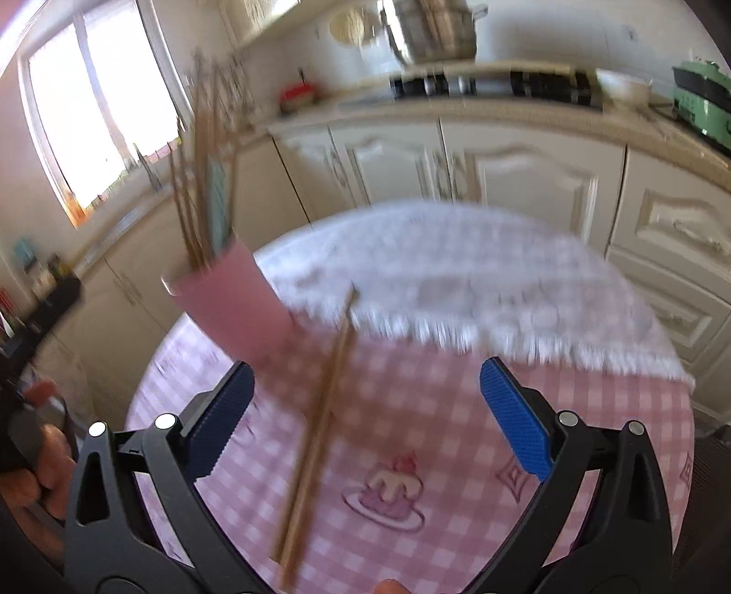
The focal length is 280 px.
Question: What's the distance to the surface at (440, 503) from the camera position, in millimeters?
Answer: Approx. 127 mm.

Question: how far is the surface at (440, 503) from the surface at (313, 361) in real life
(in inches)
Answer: Approx. 6.2 in.

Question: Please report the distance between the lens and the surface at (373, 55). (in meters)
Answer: Approx. 1.051 m.

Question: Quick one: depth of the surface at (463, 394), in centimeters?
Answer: Approx. 17.7 cm.

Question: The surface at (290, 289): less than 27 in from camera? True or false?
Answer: True.

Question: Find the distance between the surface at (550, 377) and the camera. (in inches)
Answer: Approx. 6.4 in.

